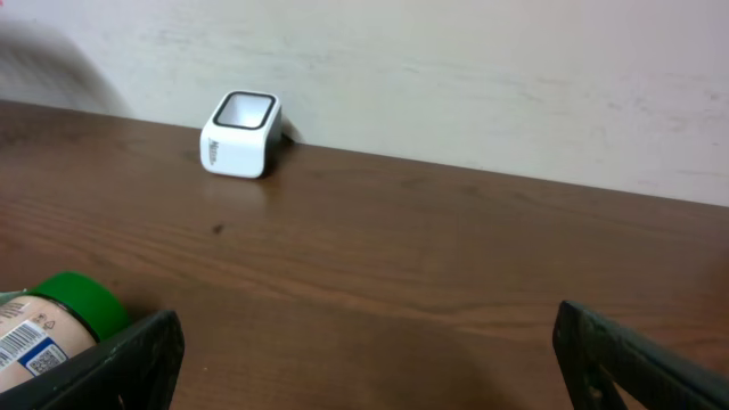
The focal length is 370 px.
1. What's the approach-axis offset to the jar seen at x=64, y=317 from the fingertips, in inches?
3.7 inches
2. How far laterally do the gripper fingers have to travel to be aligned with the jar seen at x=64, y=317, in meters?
Left 0.174 meters
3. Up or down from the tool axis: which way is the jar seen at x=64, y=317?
Down
